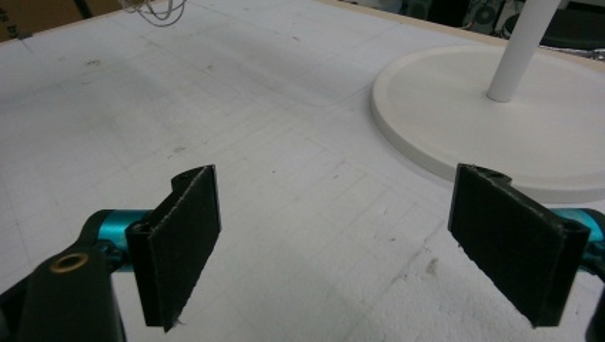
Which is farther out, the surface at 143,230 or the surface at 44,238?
surface at 44,238
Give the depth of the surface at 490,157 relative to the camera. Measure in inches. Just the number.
8.0
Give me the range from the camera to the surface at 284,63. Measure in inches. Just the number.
13.8
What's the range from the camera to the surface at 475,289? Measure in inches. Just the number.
6.0
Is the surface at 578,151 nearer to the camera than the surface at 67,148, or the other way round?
surface at 578,151
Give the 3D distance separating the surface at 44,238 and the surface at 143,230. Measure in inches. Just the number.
7.2
